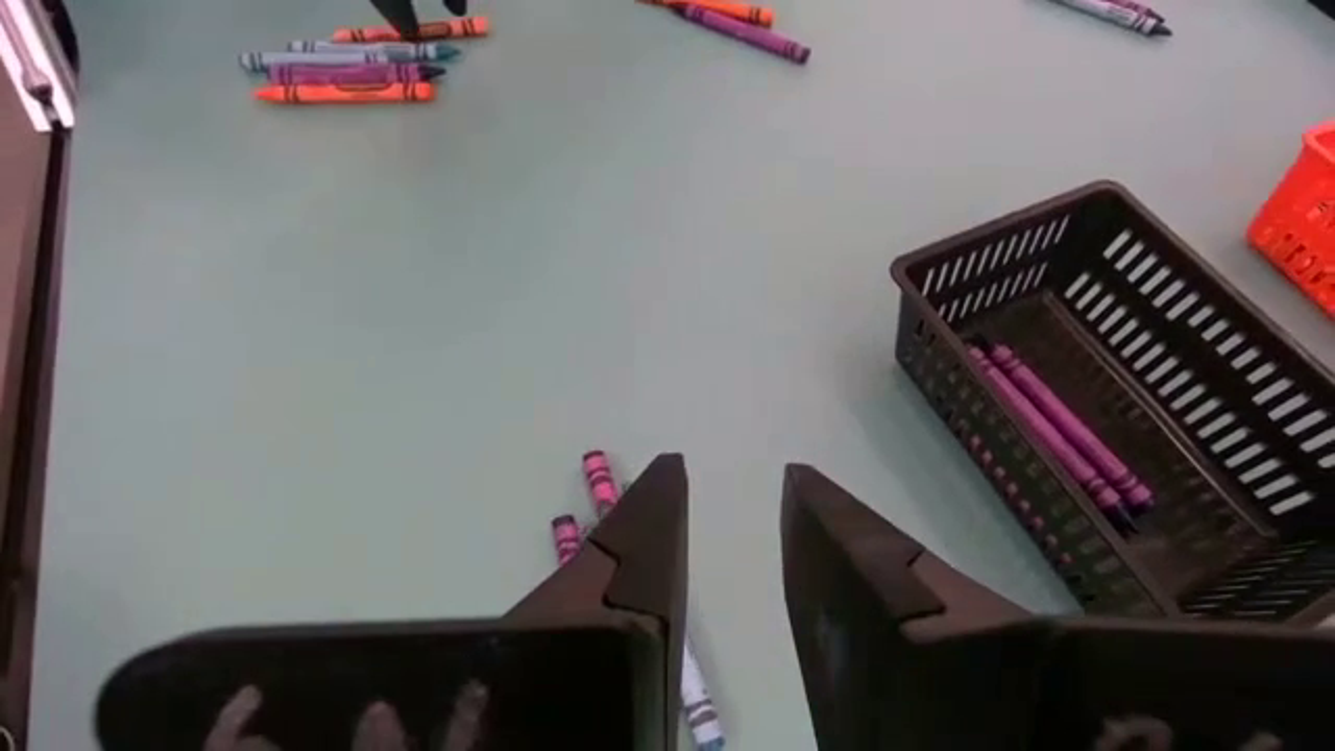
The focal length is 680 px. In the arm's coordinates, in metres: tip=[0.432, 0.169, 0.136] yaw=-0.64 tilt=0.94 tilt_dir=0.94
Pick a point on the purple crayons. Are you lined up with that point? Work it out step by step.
Purple crayons: at (595, 478)
Where the gripper would land if lowered straight down: (715, 653)
Gap right in the image ≈ -0.041 m
Gap up in the image ≈ 0.057 m
Image right, in the arm's axes = (cos(yaw), sin(yaw)) = (cos(-0.64), sin(-0.64)) = (0.802, -0.597)
Image up, in the arm's axes = (-sin(yaw), cos(yaw)) = (0.597, 0.802)
Move = gap right × image right + gap up × image up = -0.041 × (0.802, -0.597) + 0.057 × (0.597, 0.802) = (0.001, 0.070) m
New position = tip + move = (0.432, 0.169) + (0.001, 0.070) = (0.433, 0.239) m
Length of the move = √(0.001² + 0.070²) = 0.070 m
Lined up (within 0.02 m)? 0.070 ≥ 0.02, so no
